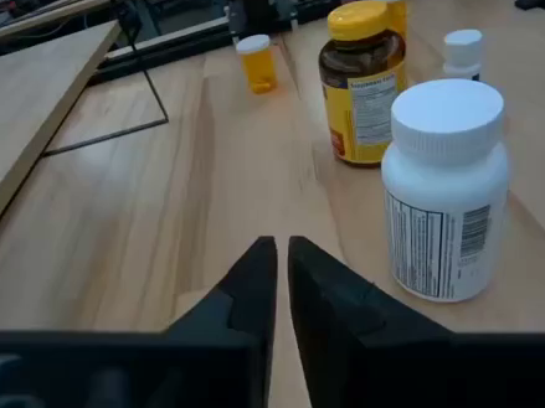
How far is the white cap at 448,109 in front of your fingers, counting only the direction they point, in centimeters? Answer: 10.6 centimeters.
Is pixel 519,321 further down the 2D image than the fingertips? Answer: Yes.
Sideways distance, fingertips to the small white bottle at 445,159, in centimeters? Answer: Right 8.6 centimeters.
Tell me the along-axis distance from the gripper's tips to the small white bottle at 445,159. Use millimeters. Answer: 96 millimeters.
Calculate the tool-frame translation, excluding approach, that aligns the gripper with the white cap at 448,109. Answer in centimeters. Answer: Right 8.9 centimeters, then up 2.4 centimeters.
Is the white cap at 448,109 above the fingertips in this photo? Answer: Yes.
